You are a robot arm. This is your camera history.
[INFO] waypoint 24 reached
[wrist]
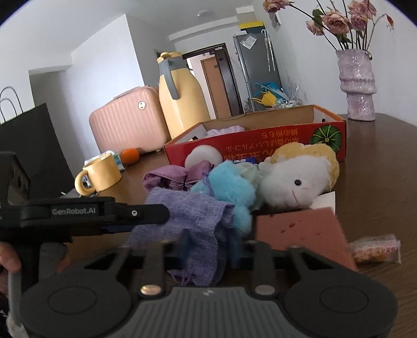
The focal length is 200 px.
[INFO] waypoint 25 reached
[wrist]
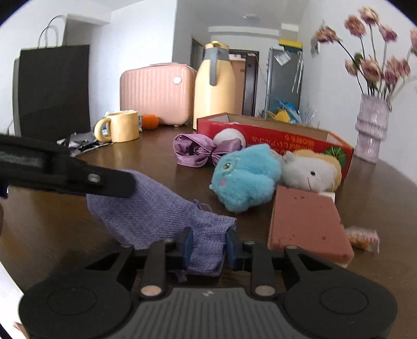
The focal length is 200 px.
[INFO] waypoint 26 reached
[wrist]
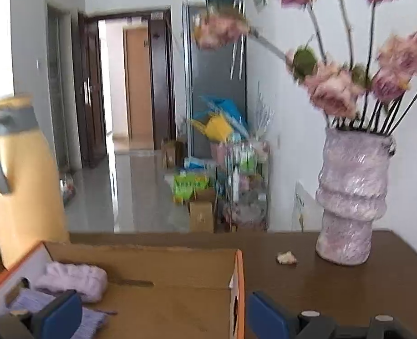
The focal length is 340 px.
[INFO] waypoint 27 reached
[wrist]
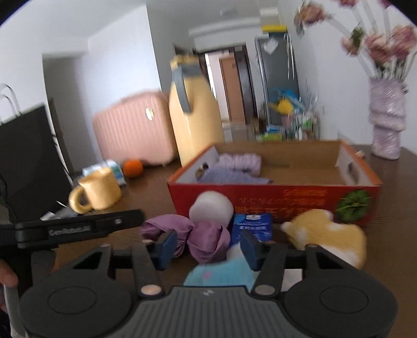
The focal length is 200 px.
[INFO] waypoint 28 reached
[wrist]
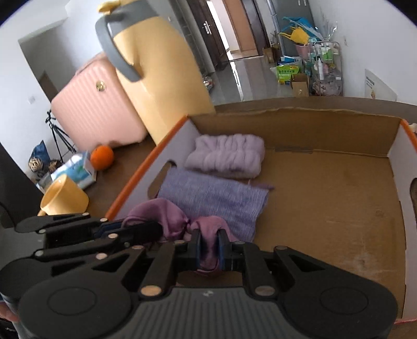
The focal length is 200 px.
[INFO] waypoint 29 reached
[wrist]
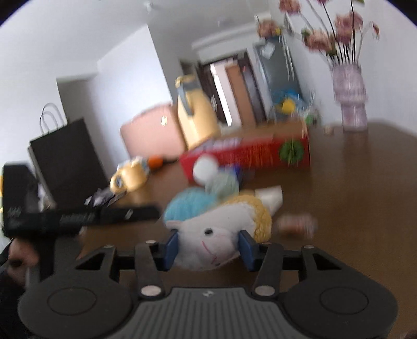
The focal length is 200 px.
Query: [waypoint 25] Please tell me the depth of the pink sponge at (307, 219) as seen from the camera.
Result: 0.15 m, roughly.
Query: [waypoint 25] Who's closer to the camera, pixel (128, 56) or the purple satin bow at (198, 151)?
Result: The nearer one is the purple satin bow at (198, 151).
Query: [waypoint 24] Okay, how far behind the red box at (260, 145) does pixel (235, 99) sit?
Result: Looks like 4.08 m.
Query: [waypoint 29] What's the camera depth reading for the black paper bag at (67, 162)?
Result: Depth: 0.57 m.
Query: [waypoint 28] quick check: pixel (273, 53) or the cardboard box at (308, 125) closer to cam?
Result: Closer: the cardboard box at (308, 125)
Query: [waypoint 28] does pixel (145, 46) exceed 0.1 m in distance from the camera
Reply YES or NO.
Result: YES
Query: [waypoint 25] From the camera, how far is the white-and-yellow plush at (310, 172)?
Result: Approximately 0.22 m.
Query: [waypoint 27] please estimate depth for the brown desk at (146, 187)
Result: 0.49 m, roughly.
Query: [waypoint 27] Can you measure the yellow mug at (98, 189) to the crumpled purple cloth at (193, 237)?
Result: They're about 0.31 m apart.
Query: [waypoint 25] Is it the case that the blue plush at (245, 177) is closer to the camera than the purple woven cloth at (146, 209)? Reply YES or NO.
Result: NO
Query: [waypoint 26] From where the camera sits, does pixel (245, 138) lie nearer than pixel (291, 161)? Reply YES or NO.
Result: NO
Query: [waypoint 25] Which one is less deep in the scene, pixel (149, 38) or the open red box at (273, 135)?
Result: The open red box at (273, 135) is closer to the camera.
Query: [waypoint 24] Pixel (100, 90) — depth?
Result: About 2.59 m.
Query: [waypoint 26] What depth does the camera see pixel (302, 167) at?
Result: 1.55 m or so.
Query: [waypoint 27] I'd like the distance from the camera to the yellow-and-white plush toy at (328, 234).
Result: I'd say 0.17 m.
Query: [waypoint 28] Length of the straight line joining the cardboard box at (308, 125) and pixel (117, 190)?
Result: I'd say 0.35 m.
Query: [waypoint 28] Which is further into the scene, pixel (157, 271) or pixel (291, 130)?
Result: Looks like pixel (291, 130).
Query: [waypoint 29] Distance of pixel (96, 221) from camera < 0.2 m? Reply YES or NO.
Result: YES
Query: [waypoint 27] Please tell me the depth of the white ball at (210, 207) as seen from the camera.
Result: The white ball at (210, 207) sits about 0.27 m away.
